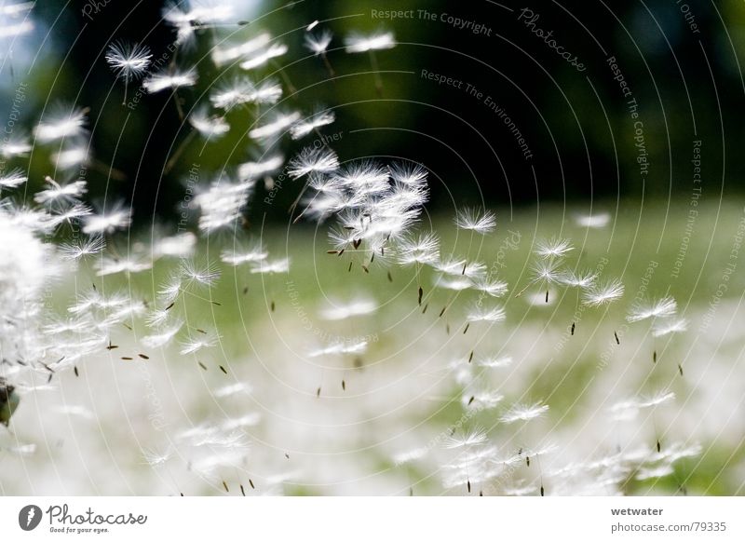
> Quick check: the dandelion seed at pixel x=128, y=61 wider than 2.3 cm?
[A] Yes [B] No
B
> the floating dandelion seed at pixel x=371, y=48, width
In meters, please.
0.012 m
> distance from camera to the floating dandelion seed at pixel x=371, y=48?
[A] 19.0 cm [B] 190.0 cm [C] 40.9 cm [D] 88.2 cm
A
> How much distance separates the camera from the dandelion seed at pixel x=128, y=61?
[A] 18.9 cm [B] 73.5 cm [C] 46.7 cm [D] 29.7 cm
A
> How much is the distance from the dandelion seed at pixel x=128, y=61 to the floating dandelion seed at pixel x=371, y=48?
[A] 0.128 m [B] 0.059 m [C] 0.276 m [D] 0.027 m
B
